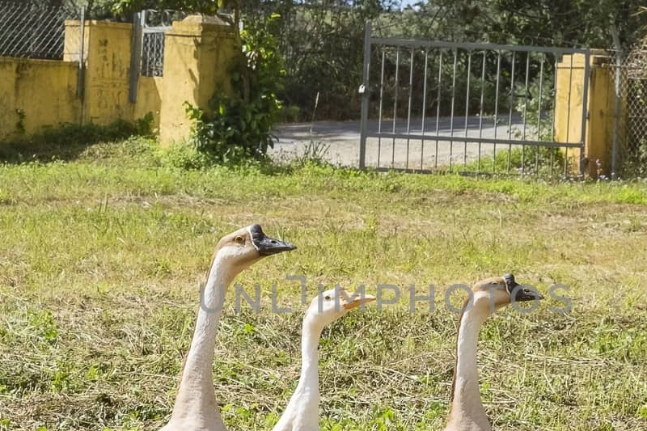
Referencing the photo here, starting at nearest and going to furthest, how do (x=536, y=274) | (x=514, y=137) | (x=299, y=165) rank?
(x=536, y=274) → (x=299, y=165) → (x=514, y=137)

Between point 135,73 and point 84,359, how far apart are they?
14.3 meters

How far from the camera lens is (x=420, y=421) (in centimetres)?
736

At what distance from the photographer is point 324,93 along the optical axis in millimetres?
31029

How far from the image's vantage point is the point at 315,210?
14238mm

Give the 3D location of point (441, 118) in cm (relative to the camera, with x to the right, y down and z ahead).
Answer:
(276, -227, 3253)

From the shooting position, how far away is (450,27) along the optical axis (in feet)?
109

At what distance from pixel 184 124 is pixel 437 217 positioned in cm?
608

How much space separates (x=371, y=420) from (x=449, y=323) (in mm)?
1762

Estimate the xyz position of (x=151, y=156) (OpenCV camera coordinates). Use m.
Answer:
(-2.33, -0.80, 19.04)

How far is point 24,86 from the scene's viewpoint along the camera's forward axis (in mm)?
20976

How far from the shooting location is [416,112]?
31.4 meters

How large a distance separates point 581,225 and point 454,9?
65.5 ft

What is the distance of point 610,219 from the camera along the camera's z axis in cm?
1434

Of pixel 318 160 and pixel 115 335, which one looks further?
pixel 318 160

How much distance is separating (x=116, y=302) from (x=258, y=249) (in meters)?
4.54

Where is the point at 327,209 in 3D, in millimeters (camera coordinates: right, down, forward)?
(47, -57, 14327)

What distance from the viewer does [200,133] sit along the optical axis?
61.1 ft

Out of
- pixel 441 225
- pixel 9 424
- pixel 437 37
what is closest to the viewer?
pixel 9 424

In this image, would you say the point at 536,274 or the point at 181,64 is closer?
the point at 536,274

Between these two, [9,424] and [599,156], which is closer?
[9,424]

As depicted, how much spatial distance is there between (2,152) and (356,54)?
1234cm

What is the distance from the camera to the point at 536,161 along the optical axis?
2017cm
